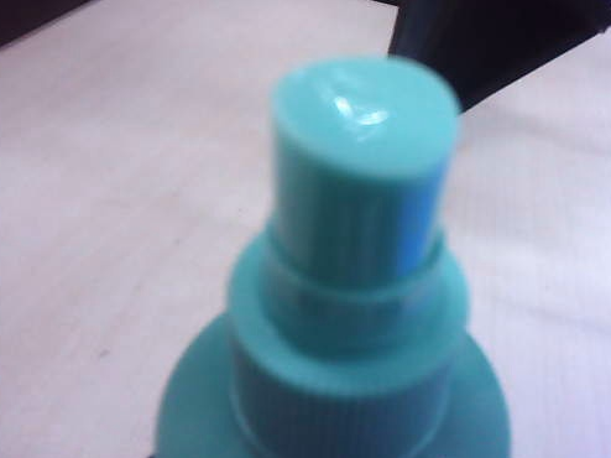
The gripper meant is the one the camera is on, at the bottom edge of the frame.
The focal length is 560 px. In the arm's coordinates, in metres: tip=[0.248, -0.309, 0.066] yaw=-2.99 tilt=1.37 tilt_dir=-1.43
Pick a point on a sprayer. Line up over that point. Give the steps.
Sprayer: at (359, 204)
Going straight down, the gripper lands at: (332, 443)
Error right in the image ≈ 0.004 m
Error up in the image ≈ -0.003 m
Image right, in the arm's axes = (cos(yaw), sin(yaw)) = (cos(-2.99), sin(-2.99)) = (-0.989, -0.151)
Image up, in the arm's axes = (-sin(yaw), cos(yaw)) = (0.151, -0.989)
Move = error right * image right + error up * image up = 0.004 * (-0.989, -0.151) + (-0.003) * (0.151, -0.989) = (-0.004, 0.002) m
Goal = tip + move = (0.248, -0.309) + (-0.004, 0.002) = (0.244, -0.307) m
Length of the move = sqrt((-0.004)^2 + 0.002^2) = 0.004 m
Already lined up (within 0.02 m)? 0.004 < 0.02, so yes
